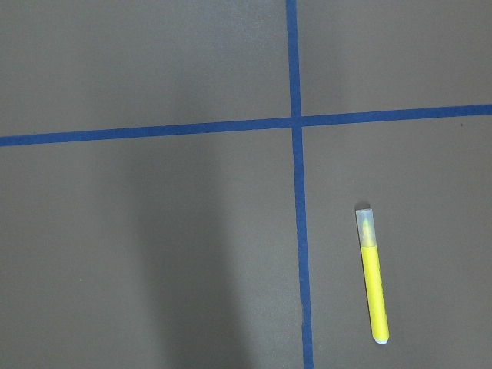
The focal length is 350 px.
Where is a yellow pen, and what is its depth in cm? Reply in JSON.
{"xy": [380, 330], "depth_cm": 34.9}
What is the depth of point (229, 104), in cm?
35.6
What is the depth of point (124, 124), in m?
0.362
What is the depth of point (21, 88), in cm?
36.5
